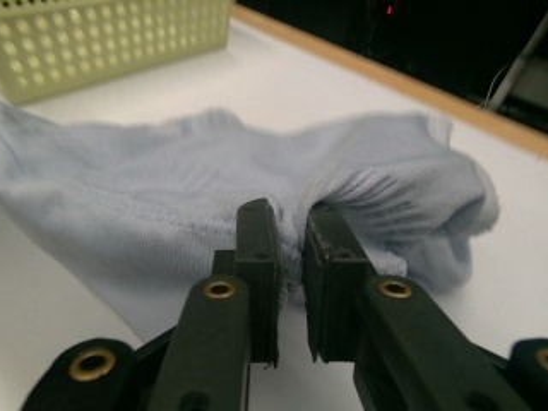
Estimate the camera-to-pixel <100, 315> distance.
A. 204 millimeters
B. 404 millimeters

A

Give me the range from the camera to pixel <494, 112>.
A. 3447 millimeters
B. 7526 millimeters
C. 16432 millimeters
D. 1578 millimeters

D

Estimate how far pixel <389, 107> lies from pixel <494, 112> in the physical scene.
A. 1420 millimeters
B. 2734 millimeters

A

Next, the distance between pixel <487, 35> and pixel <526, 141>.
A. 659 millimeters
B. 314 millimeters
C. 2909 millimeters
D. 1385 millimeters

D

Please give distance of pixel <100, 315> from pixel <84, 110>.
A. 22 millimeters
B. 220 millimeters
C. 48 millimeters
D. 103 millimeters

B

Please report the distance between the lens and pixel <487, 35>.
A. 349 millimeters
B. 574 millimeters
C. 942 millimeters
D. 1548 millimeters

D

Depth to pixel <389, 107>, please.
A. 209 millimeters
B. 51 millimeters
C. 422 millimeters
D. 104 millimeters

C

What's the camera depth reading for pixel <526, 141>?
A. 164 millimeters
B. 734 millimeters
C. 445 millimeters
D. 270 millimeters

C

